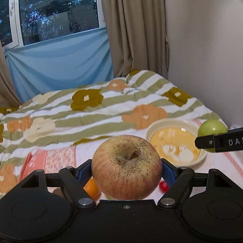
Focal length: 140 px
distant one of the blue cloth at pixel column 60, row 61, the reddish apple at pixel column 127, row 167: The blue cloth
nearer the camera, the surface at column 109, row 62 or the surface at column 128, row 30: The surface at column 128, row 30
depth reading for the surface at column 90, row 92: 104.4 cm
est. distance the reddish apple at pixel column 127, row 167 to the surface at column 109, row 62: 155.8 cm
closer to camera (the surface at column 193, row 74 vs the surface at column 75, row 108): The surface at column 75, row 108
